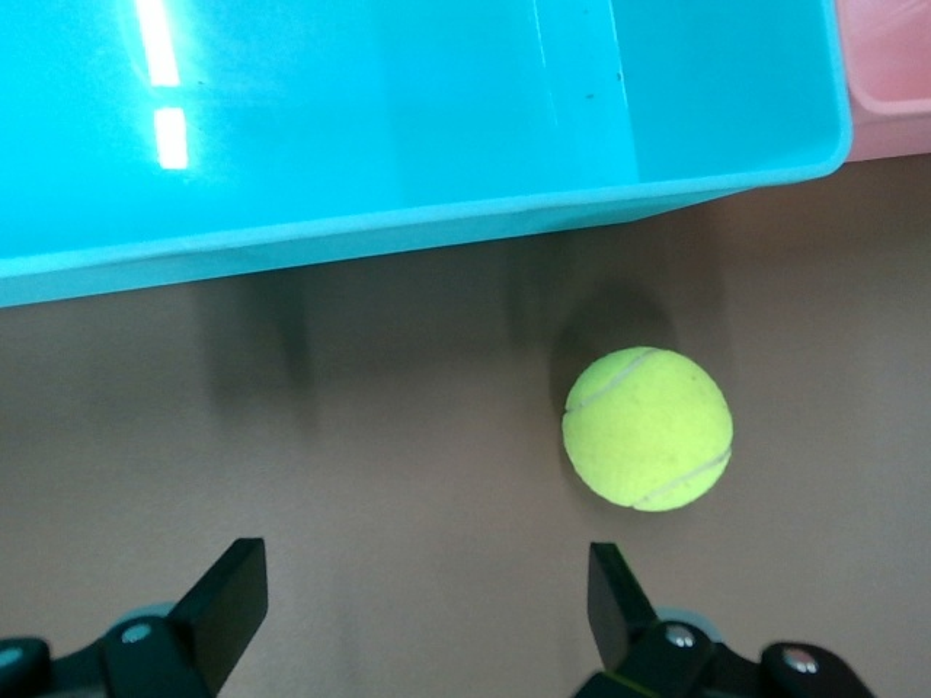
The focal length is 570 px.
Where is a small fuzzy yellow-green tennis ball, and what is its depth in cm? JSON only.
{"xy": [648, 428], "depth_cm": 21.1}
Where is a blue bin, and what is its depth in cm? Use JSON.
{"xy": [185, 138], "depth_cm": 22.3}
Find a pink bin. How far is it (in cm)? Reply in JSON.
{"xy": [883, 32], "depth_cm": 30.8}
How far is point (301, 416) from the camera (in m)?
0.23
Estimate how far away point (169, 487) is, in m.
0.22
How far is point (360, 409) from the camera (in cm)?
23.7
